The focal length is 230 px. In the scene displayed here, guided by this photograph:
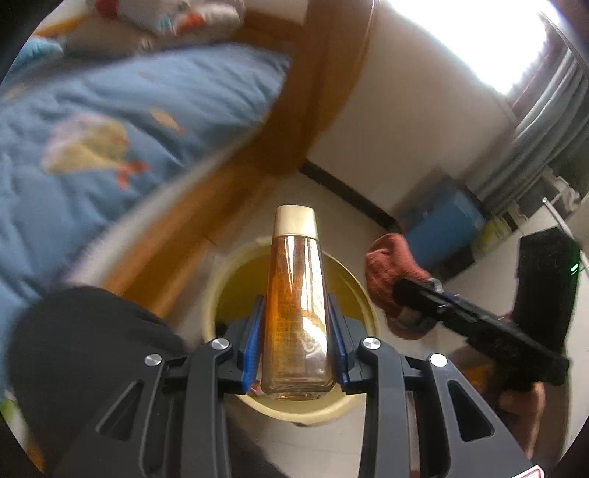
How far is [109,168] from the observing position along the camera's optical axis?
0.149 m

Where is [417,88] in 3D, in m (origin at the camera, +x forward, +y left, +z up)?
(0.640, -0.483, 0.625)

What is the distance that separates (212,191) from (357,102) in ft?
2.612

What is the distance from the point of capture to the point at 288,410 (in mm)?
245

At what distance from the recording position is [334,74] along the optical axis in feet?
0.927

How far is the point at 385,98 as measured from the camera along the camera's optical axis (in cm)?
72.0

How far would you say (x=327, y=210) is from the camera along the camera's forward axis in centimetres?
96.9

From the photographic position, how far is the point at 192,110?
0.788 ft

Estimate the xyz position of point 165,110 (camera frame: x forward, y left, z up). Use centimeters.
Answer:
(21.4, 16.5, 17.1)

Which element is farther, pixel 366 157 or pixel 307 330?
pixel 366 157

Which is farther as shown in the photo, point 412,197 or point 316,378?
point 412,197

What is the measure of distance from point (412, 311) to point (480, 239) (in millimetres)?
976

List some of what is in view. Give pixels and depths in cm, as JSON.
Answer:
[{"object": "bottle", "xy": [294, 305], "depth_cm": 10.0}, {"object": "yellow bin", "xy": [228, 279], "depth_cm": 31.8}]

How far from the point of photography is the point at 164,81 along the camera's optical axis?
252mm

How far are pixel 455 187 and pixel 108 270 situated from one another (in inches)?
37.11

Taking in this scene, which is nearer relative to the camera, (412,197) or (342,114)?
(342,114)

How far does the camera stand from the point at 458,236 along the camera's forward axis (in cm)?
76.8

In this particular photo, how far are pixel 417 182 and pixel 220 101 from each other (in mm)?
927
